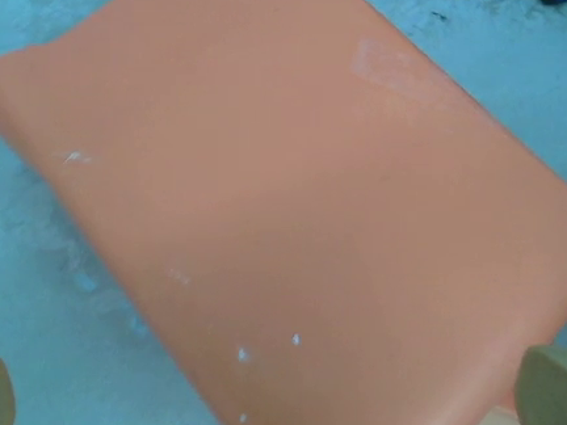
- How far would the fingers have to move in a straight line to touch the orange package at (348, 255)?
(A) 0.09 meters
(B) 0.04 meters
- (A)
